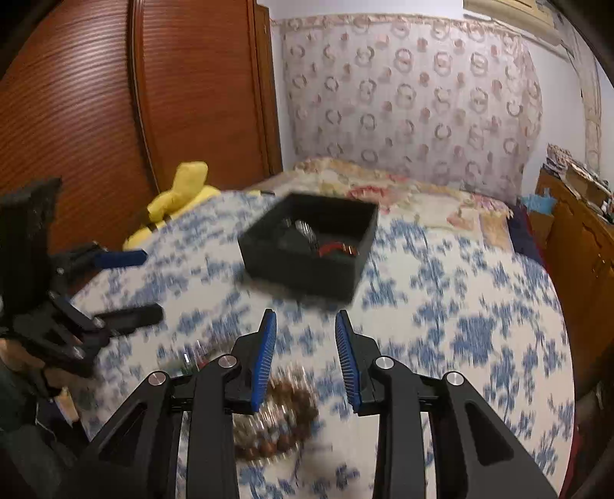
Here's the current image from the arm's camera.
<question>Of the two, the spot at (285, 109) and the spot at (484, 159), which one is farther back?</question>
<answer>My answer is the spot at (285, 109).</answer>
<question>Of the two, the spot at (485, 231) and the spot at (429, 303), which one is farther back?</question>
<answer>My answer is the spot at (485, 231).</answer>
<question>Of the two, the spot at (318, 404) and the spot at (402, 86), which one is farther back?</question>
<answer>My answer is the spot at (402, 86).</answer>
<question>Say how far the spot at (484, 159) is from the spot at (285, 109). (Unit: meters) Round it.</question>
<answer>Around 1.9 meters, point to point.</answer>
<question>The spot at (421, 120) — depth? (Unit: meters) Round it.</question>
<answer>Around 1.5 meters.</answer>
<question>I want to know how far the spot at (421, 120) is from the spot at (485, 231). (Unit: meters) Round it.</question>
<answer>Around 1.2 meters.</answer>
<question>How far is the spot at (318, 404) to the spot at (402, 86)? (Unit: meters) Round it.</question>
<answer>Roughly 2.1 meters in a straight line.</answer>
